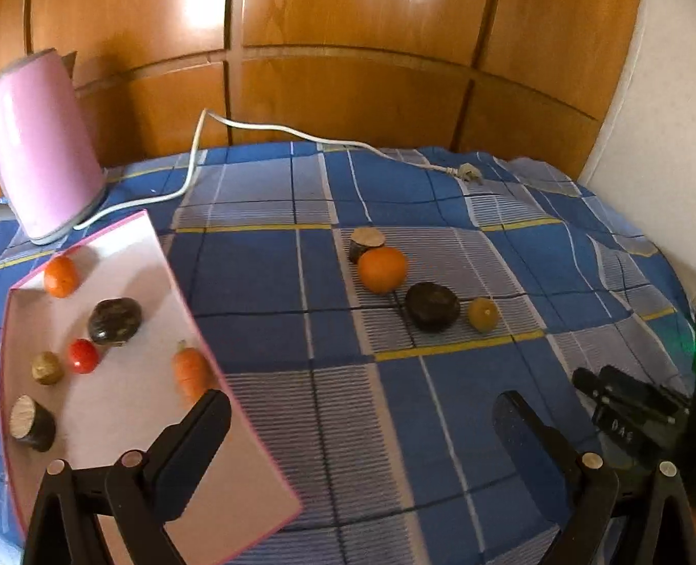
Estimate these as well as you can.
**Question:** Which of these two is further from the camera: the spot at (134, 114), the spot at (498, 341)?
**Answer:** the spot at (134, 114)

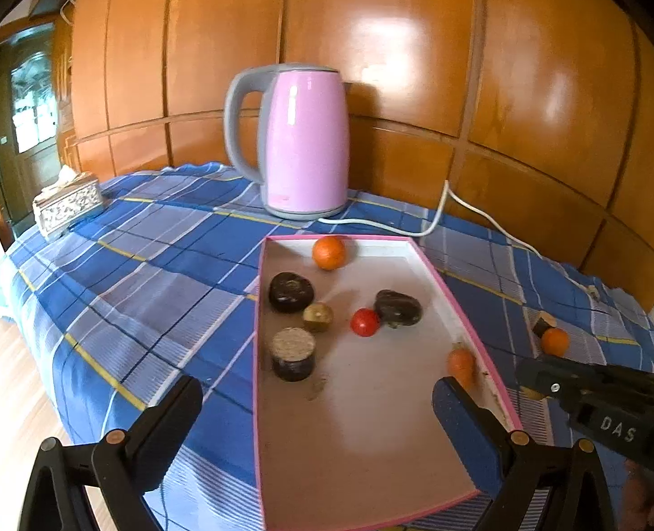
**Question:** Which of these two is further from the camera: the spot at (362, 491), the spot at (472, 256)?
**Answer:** the spot at (472, 256)

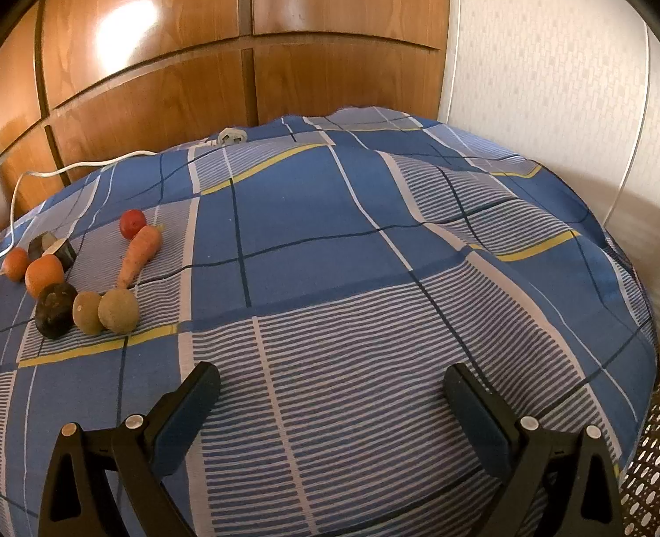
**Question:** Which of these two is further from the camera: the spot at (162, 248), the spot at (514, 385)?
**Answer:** the spot at (162, 248)

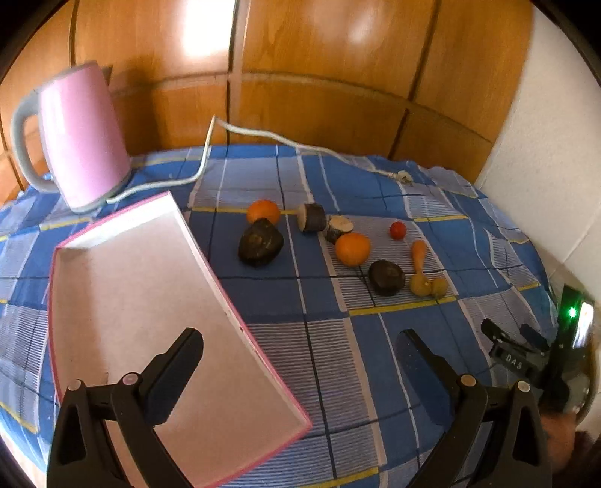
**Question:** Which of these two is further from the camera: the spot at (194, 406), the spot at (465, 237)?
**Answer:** the spot at (465, 237)

